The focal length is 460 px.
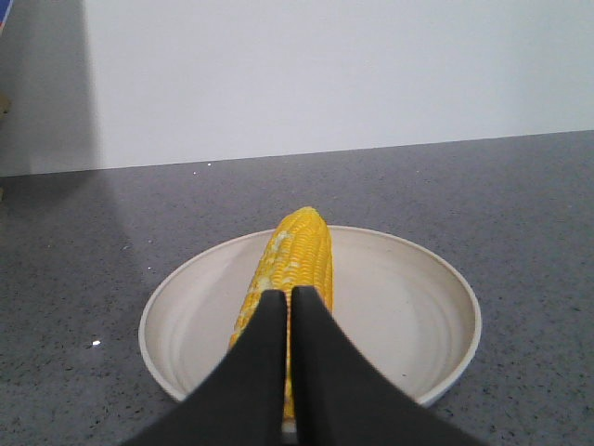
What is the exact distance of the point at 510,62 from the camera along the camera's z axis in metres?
0.630

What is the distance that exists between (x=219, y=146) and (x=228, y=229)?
0.825ft

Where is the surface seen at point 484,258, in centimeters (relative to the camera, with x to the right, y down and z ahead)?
(15.4, 4.5, 35.9)

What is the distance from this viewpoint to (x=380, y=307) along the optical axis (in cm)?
30.0

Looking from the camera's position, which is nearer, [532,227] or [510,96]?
[532,227]

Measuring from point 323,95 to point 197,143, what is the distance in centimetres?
19.3

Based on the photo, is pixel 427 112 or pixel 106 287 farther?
pixel 427 112

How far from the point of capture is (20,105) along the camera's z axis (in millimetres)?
643

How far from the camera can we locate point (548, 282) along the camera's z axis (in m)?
0.324

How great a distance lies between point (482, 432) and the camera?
217mm

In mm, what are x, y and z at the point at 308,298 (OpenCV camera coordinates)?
(5, 22, 105)

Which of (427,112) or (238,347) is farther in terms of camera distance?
(427,112)

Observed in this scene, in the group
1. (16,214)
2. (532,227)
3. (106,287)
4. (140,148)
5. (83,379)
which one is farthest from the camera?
(140,148)

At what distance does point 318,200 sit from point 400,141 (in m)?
0.231

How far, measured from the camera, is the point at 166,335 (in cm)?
27.6

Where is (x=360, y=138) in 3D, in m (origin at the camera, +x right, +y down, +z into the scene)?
(0.108, -0.090, 0.666)

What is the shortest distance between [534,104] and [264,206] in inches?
16.91

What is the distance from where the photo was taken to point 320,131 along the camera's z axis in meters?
0.663

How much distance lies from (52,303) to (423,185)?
379 mm

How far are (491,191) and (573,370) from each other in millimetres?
261

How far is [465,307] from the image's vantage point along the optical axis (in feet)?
0.880

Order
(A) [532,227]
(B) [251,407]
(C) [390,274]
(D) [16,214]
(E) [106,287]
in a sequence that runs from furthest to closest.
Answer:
1. (D) [16,214]
2. (A) [532,227]
3. (E) [106,287]
4. (C) [390,274]
5. (B) [251,407]

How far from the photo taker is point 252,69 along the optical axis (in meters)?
0.630
